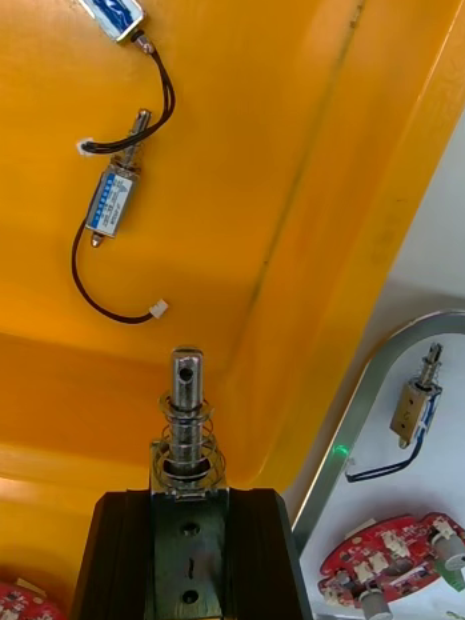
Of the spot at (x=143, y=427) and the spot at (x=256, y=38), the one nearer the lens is the spot at (x=256, y=38).
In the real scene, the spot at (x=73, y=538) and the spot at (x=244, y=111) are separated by 10.2 in, point to point.
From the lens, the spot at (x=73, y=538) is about 12.3 in away.
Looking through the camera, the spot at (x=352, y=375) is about 10.5 in away.
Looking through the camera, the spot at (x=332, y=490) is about 11.1 in away.
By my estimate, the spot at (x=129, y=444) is 8.5 in from the camera.
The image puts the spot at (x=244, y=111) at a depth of 8.3 in.
